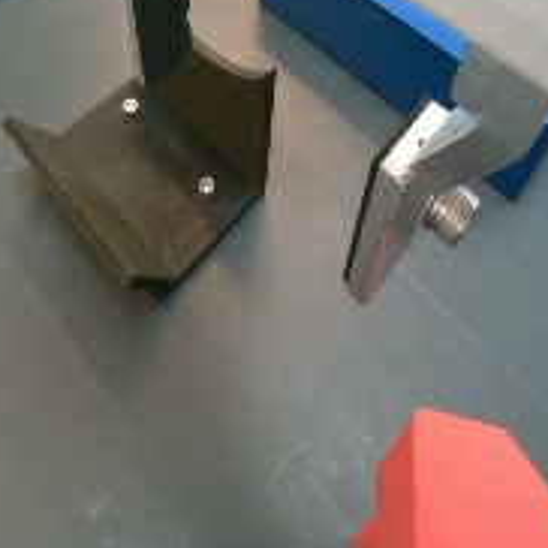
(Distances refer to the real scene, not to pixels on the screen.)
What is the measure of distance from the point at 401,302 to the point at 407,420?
0.052 m

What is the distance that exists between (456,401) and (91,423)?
0.617ft

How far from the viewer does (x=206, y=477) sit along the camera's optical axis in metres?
0.227

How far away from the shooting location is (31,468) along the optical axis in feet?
0.721

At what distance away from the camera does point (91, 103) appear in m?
0.322

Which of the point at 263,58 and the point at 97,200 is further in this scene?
the point at 263,58

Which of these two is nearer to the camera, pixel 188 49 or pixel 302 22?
pixel 188 49

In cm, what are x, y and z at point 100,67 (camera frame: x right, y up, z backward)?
(-13.0, 11.7, -33.8)

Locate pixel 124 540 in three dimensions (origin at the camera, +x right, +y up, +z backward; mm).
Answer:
(-68, -91, -212)

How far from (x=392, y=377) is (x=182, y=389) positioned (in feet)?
0.367

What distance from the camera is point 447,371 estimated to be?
0.263 m

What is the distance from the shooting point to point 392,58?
0.326 m

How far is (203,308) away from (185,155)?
8.3cm

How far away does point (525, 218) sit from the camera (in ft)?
1.028

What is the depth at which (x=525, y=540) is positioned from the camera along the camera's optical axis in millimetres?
128

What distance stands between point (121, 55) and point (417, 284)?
246mm

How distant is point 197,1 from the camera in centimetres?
38.0

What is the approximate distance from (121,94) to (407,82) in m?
0.199

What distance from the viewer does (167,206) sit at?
0.283 meters

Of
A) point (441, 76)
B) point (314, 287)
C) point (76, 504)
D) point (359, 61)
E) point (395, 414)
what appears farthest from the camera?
point (359, 61)

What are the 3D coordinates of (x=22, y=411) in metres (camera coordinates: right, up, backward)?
(-0.128, -0.052, -0.230)

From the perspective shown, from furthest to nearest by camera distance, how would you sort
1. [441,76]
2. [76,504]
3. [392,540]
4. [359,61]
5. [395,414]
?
[359,61] > [441,76] > [395,414] > [76,504] > [392,540]
